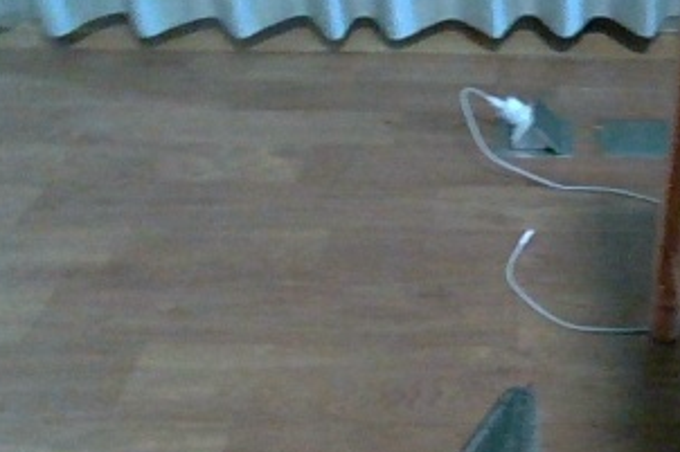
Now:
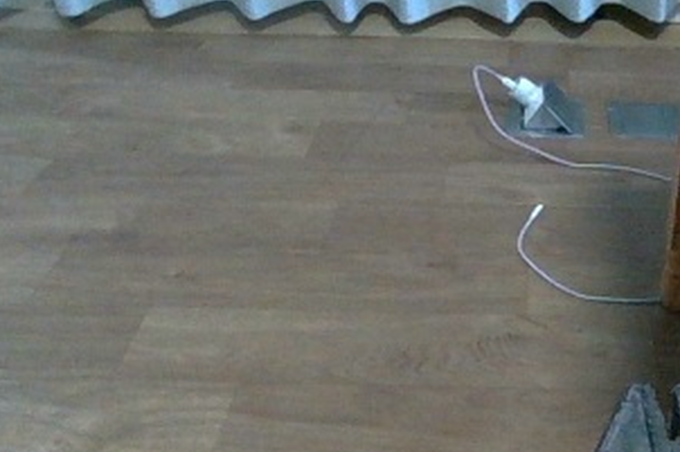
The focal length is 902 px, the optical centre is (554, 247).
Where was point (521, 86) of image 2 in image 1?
[509, 106]
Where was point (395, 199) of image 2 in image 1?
[385, 226]
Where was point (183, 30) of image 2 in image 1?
[171, 47]
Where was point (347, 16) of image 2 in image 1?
[336, 33]
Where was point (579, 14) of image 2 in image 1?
[567, 29]
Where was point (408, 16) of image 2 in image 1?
[396, 32]
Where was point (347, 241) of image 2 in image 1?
[339, 271]
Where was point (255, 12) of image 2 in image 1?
[243, 30]
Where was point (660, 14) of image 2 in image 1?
[649, 29]
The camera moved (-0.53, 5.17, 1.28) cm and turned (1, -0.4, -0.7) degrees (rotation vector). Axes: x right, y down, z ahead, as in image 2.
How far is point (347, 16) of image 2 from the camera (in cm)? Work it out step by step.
Same point in image 1: (336, 33)
Lens distortion: small
With the camera's turn undone = (336, 33) rotated by (-1, 0.4, 0.7) degrees = (346, 47)
Parallax in y = 47 − 16 = 31 px
Pixels from centre = 47 − 247 = -200 px
Depth = (focal length × move down − pixels from centre × move ahead) / parallax = (902 × 5.17 − (-200) × 1.28) / 31 = (4663.34 − (-256)) / 31 = 4919.34 / 31 = 158.7 cm
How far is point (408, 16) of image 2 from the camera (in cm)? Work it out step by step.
Same point in image 1: (396, 32)
Lens distortion: small
With the camera's turn undone = (396, 32) rotated by (-1, 0.4, 0.7) degrees = (406, 47)
Parallax in y = 47 − 16 = 31 px
Pixels from centre = 47 − 247 = -200 px
Depth = (focal length × move down − pixels from centre × move ahead) / parallax = (902 × 5.17 − (-200) × 1.28) / 31 = (4663.34 − (-256)) / 31 = 4919.34 / 31 = 158.7 cm
